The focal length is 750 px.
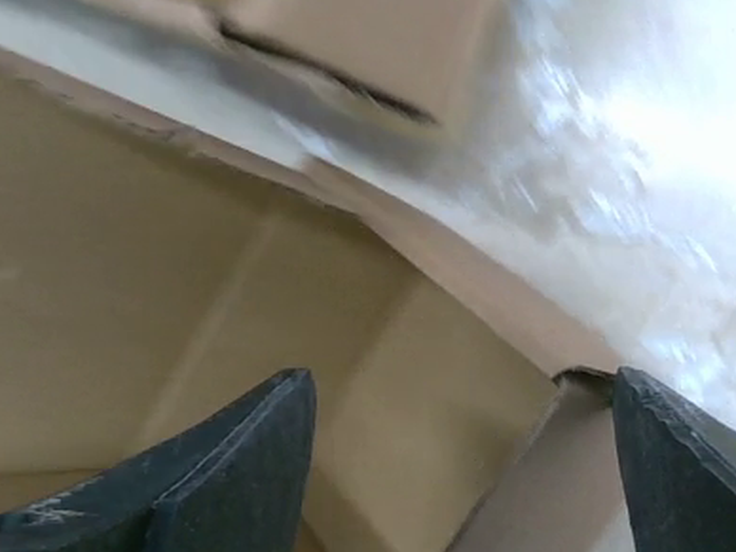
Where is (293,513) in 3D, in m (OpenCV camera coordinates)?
(-0.013, 0.042, 0.135)

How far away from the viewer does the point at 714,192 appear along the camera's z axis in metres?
0.219

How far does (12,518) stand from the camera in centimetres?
8.2

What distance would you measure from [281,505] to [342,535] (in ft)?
0.432

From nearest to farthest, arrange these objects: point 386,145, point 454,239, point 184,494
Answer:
1. point 184,494
2. point 454,239
3. point 386,145

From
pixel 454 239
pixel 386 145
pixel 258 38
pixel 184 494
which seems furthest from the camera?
pixel 386 145

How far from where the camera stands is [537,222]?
0.234m

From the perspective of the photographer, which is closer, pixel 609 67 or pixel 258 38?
pixel 258 38

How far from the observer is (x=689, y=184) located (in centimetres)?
22.1

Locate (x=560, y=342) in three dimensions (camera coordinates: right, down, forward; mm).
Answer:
(39, 14, 149)

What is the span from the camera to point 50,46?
0.273 meters

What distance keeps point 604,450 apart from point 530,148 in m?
0.110

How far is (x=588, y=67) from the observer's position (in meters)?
0.227

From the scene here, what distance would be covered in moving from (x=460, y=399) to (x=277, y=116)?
110 millimetres

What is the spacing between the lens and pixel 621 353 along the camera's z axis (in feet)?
0.754

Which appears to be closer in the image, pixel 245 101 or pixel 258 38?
pixel 258 38

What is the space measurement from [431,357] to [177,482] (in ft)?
0.515

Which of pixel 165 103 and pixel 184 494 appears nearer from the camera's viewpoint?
pixel 184 494

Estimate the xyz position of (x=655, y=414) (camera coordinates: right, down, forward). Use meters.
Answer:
(0.046, 0.022, 0.114)

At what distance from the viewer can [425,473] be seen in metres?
0.237

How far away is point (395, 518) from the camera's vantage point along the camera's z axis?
0.787ft

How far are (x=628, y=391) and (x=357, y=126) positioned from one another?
0.472 feet
